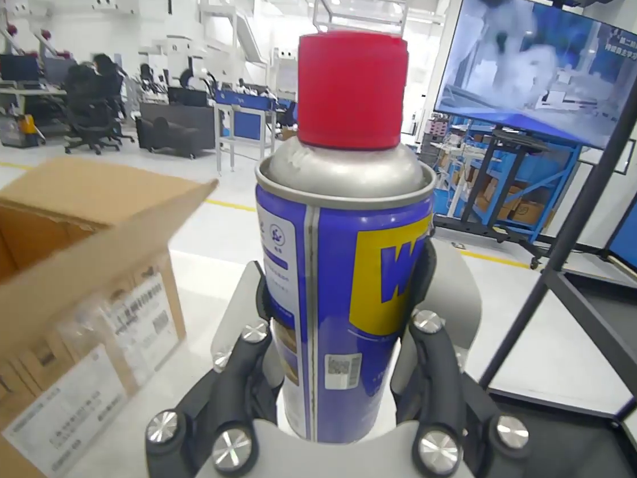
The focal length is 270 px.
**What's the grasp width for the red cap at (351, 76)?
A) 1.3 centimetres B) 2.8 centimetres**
B

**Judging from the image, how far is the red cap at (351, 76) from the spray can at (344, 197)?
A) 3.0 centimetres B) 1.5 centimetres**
A

